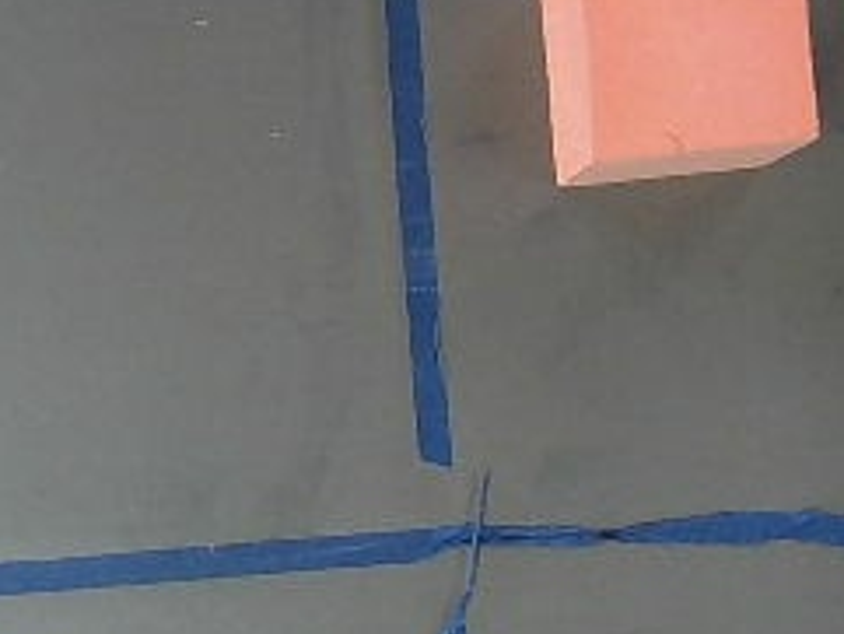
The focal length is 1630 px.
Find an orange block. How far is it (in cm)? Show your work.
Pixel: (681, 47)
Edges: (546, 60), (811, 36)
Apparent size = sqrt((811 - 546)^2 + (60 - 36)^2) = 266 px
True size: about 7.3 cm
Distance = focal length * true size / apparent size = 1630 * 7.3 / 266 = 44.7 cm
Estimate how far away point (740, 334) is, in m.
0.49
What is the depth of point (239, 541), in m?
0.49
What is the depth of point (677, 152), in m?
0.43
